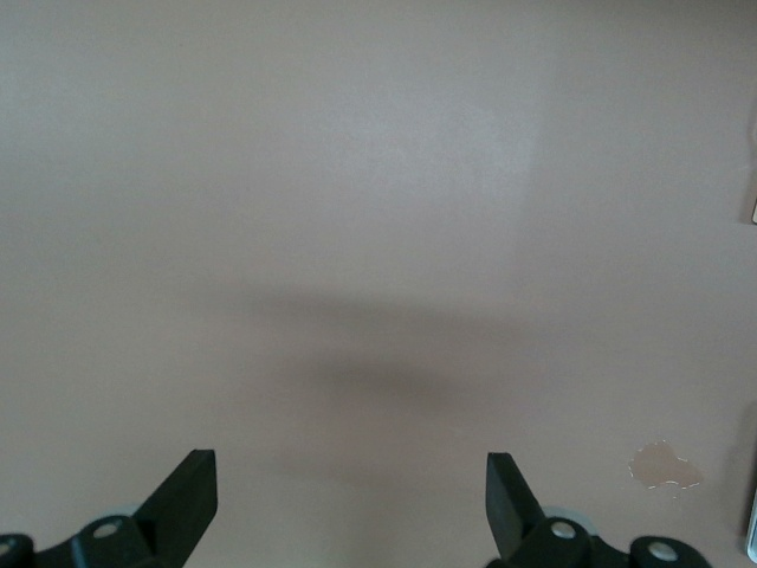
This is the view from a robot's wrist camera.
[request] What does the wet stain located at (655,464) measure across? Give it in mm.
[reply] 51 millimeters
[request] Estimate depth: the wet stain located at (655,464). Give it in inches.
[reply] 21.9 inches
